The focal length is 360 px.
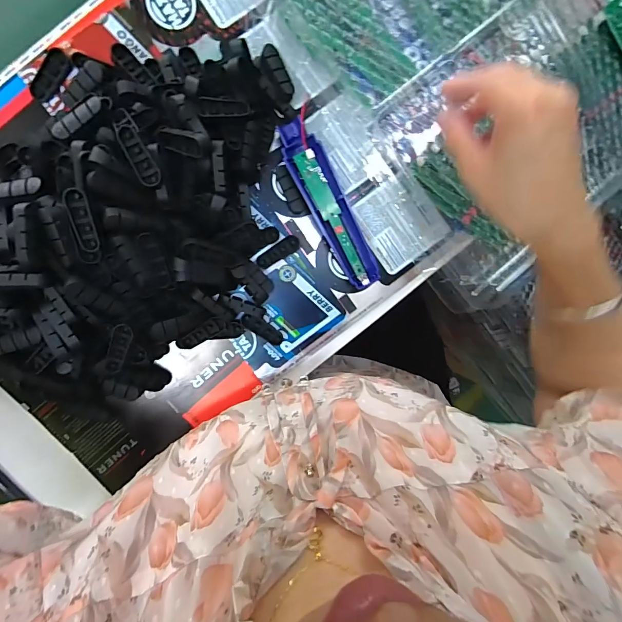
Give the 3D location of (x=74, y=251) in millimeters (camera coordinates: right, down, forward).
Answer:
(-192, -48, 294)

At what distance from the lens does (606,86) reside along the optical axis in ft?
1.274

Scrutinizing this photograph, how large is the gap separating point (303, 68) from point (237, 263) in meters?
0.195

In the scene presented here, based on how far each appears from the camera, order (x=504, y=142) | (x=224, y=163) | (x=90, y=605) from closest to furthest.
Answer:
(x=90, y=605)
(x=504, y=142)
(x=224, y=163)

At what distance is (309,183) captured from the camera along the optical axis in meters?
0.359

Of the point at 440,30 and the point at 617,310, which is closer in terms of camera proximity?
the point at 617,310

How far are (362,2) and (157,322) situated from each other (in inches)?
14.10

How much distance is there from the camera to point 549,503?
0.671ft

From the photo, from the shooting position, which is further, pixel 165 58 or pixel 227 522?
pixel 165 58

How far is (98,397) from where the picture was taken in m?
0.358

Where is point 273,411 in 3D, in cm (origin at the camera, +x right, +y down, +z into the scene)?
(-3.2, 8.4, 30.4)

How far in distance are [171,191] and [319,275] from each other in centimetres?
16.0

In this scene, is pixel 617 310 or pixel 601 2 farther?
pixel 601 2

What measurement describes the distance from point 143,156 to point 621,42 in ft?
1.610

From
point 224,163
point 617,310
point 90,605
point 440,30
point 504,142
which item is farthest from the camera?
point 440,30

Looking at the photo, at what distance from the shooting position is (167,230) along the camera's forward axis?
318 mm

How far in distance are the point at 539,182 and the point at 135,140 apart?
0.960 feet

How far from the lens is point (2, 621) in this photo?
7.63 inches

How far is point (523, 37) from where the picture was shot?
38.6 centimetres

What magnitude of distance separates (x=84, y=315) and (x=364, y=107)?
0.322 metres

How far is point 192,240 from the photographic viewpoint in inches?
12.33

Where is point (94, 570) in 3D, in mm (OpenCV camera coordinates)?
(-129, 154, 215)

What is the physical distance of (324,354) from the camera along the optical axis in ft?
1.263
